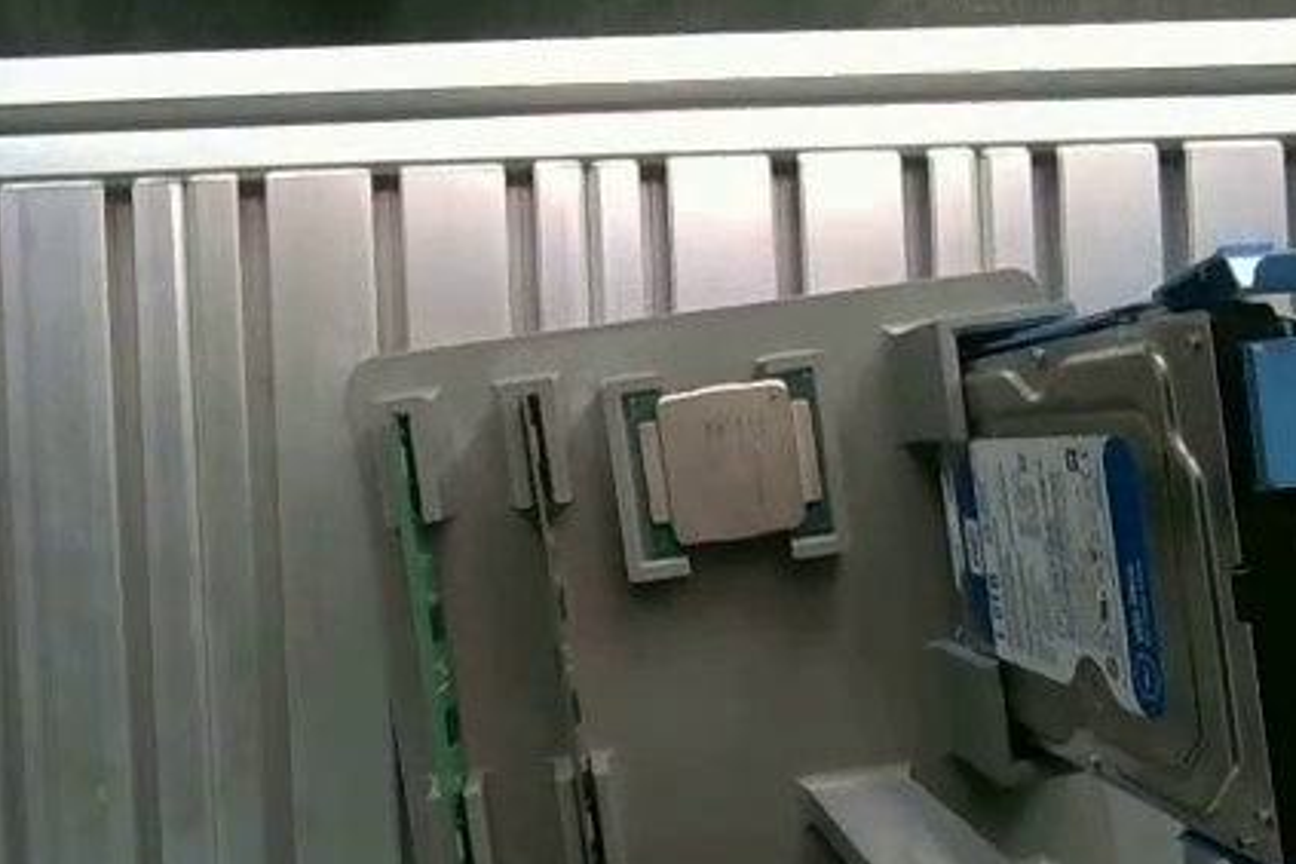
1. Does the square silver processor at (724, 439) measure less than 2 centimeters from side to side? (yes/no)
no
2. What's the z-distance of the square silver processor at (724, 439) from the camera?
roughly 342 millimeters
